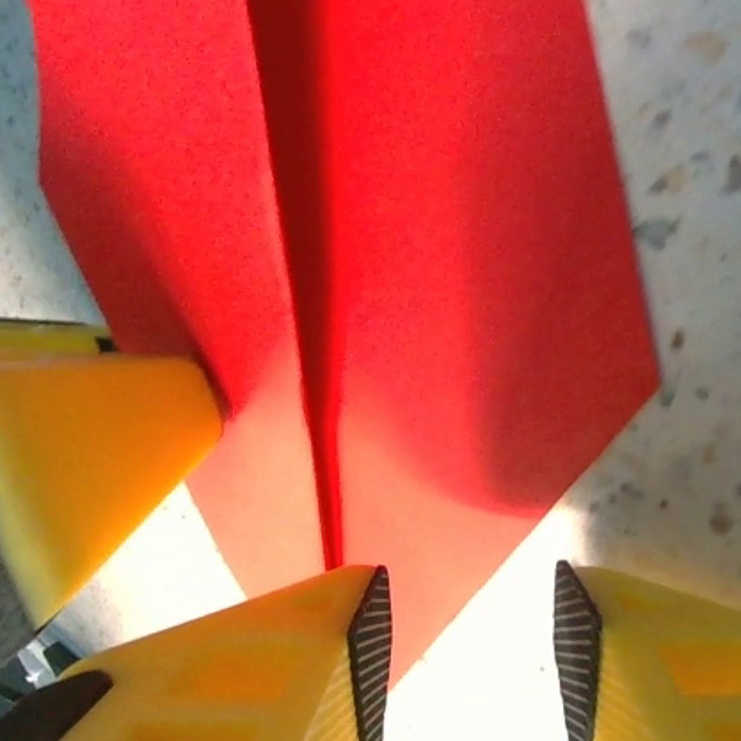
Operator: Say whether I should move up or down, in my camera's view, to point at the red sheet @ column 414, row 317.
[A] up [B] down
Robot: [A] up
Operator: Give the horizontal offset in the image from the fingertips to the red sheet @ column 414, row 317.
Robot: 0.8 cm to the left
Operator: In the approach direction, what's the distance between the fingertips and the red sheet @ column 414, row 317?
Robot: 1.8 cm
